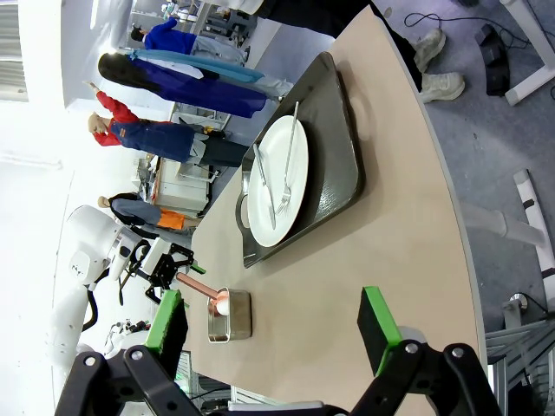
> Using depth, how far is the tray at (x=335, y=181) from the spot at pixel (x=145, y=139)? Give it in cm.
~223.1 cm
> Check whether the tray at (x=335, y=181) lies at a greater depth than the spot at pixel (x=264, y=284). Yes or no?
no
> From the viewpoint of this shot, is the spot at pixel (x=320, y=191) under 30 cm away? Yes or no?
no
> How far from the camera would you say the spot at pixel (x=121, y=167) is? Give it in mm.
~5668 mm
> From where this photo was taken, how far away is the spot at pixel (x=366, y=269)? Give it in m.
~0.381 m
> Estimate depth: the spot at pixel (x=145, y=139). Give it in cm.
~229.9 cm
